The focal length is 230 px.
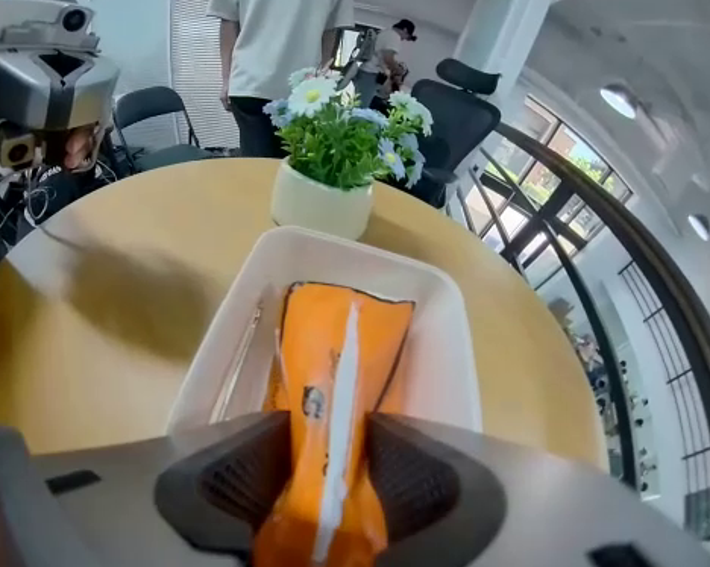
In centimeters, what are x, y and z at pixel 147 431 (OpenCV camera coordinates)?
(-13.7, 9.9, 9.8)

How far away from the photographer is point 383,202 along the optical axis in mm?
379

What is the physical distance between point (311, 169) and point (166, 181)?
260 mm

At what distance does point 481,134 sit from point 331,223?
1.15 meters

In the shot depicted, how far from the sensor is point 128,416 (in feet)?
0.32

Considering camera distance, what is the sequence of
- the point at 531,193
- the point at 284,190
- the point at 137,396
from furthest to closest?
the point at 531,193
the point at 284,190
the point at 137,396

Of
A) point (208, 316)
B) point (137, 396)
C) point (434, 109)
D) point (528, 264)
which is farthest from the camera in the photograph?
point (528, 264)

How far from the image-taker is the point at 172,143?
1.22 m

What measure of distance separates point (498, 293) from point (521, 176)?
4.97 metres

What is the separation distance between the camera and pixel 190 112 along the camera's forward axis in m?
0.97

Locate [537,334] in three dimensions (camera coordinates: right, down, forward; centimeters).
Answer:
(26.4, 6.8, 28.2)

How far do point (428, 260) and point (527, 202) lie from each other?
839 mm

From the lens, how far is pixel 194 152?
106.5cm

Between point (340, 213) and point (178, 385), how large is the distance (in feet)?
0.69

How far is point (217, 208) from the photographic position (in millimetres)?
259

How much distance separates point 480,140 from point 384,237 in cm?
106.1

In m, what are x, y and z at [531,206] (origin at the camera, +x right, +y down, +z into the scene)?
(0.687, -0.301, 0.767)

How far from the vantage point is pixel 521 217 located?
4.04 meters

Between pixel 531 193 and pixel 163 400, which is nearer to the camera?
pixel 163 400

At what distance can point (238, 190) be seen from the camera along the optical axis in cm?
29.6

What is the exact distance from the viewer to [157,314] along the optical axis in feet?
0.50

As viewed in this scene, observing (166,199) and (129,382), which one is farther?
(166,199)

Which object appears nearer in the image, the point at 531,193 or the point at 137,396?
the point at 137,396
